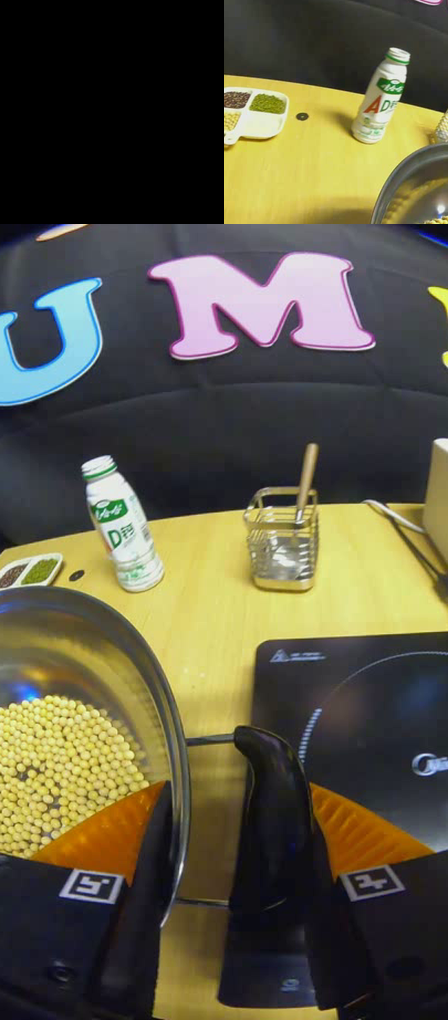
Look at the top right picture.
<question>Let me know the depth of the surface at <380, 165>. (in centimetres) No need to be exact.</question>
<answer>42 centimetres.</answer>
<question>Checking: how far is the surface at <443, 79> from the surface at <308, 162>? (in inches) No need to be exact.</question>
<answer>22 inches.</answer>
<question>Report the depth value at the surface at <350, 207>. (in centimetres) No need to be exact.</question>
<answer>32 centimetres.</answer>
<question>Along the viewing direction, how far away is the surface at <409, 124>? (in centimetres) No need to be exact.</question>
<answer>59 centimetres.</answer>
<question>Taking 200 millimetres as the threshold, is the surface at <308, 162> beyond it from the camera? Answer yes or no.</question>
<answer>Yes.</answer>
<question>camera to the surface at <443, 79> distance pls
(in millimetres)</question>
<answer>739 millimetres.</answer>
